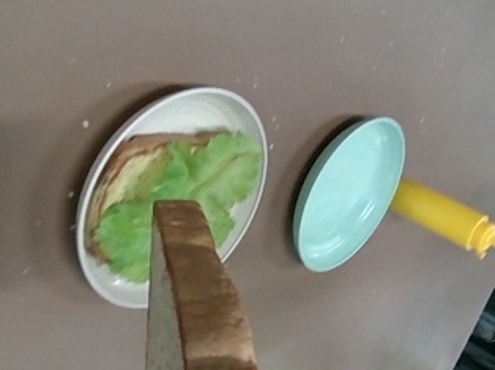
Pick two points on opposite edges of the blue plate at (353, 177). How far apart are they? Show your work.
Actual size ≈ 19.8 cm
Edge pixels: (309, 268), (385, 116)
Size in the image = sqrt((385 - 309)^2 + (268 - 116)^2) = 170 px
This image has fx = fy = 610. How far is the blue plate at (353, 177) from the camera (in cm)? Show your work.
Depth = focal length * actual size / size in the image = 610 * 19.8 / 170 = 71.0 cm
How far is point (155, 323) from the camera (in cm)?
20.7
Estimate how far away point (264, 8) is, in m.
0.504
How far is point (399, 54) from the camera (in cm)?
69.6
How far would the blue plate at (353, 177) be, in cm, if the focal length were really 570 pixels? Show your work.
Depth = focal length * actual size / size in the image = 570 * 19.8 / 170 = 66.4 cm
